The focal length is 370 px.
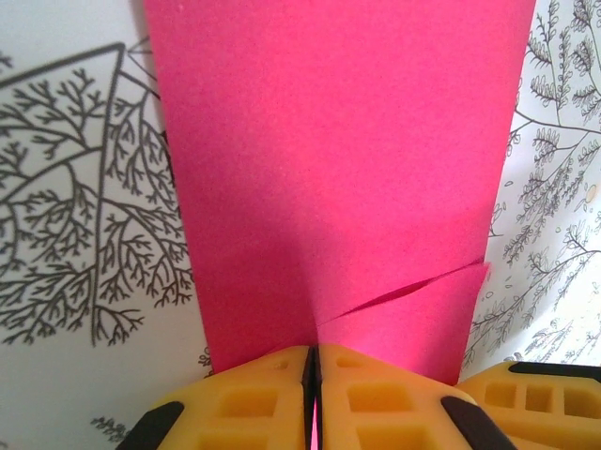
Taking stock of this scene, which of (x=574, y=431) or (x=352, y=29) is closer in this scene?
(x=352, y=29)

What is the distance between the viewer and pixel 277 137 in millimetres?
68

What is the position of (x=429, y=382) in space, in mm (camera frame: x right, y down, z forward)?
(24, 30, 68)

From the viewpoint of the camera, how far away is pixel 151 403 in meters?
0.07

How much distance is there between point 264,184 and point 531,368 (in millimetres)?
127

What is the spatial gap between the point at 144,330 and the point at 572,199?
174mm

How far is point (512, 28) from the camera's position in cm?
9.5

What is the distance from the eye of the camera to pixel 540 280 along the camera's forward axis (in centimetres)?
16.6

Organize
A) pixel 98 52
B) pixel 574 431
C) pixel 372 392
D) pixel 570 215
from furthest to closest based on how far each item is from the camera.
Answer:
pixel 570 215
pixel 574 431
pixel 372 392
pixel 98 52

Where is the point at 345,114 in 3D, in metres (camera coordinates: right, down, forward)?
(0.008, -0.023, 0.075)

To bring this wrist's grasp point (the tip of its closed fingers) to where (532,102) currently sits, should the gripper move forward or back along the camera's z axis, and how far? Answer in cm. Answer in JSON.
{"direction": "forward", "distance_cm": 2.2}

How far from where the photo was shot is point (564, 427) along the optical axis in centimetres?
11.0

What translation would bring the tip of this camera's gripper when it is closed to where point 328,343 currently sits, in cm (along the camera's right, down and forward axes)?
(0.5, -0.4, 0.1)

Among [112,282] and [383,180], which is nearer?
[112,282]

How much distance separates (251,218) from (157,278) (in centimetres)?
2.0

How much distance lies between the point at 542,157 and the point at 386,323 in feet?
0.28

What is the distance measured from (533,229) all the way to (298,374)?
0.397ft

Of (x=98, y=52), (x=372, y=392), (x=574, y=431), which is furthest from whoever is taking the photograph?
(x=574, y=431)

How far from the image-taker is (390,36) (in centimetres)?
7.4

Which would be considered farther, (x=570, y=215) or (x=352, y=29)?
(x=570, y=215)

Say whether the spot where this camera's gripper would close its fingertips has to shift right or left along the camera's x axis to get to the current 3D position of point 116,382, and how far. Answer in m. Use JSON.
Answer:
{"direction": "left", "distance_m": 0.036}

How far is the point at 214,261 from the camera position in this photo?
70 mm

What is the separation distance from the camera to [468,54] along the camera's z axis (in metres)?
0.09

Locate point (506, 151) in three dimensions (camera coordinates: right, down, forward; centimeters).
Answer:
(6.4, -2.4, 11.5)

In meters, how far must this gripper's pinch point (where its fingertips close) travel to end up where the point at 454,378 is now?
0.08

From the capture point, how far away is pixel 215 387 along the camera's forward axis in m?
0.07
